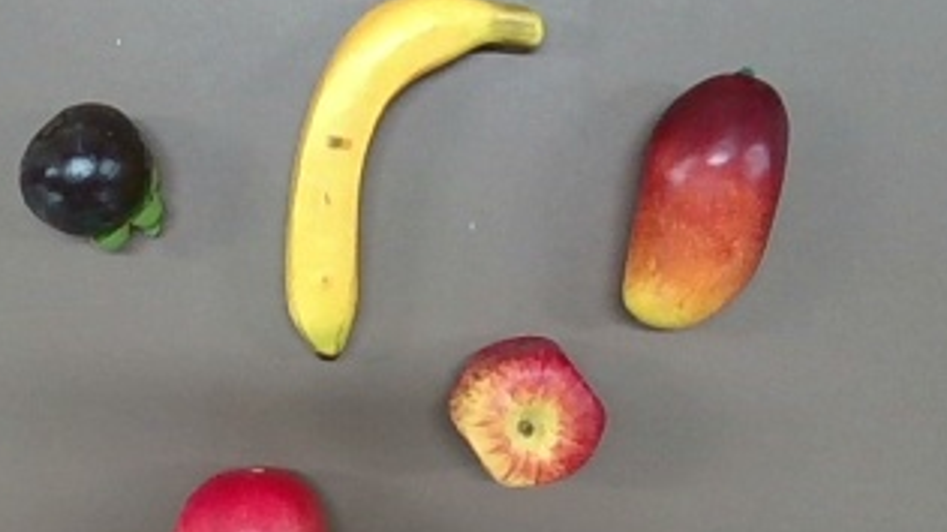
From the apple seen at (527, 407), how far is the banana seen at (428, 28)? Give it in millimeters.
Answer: 179
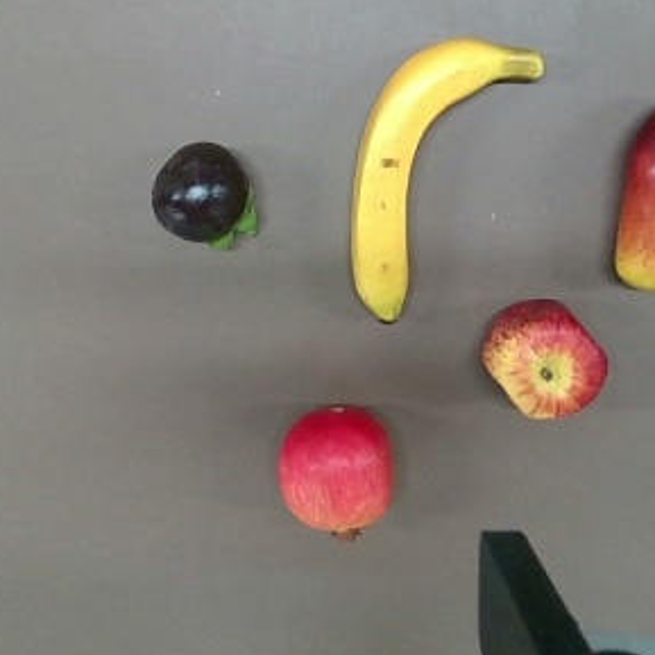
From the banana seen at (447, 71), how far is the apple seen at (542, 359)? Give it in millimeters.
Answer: 180
